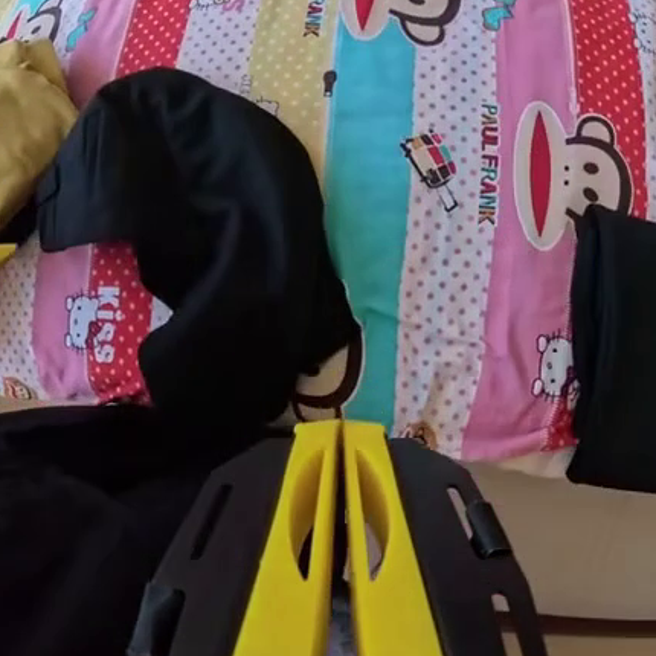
Prompt: If I'm looking through this camera, how far away is the point at [430, 333]?
A: 504 mm B: 787 mm
Response: A

Prompt: I'd like the distance from the camera to the point at [3, 238].
A: 535 mm B: 849 mm
Response: A

Prompt: how far away is the point at [426, 304] from the camera in this shot
A: 884 mm B: 510 mm C: 170 mm D: 294 mm
Response: B

Prompt: From the camera's point of view, is the point at [281, 188] more than 700 mm away?
A: Yes B: No
Response: B

Prompt: Depth of the point at [583, 255] from the viewer?
A: 1032 mm B: 480 mm
Response: B

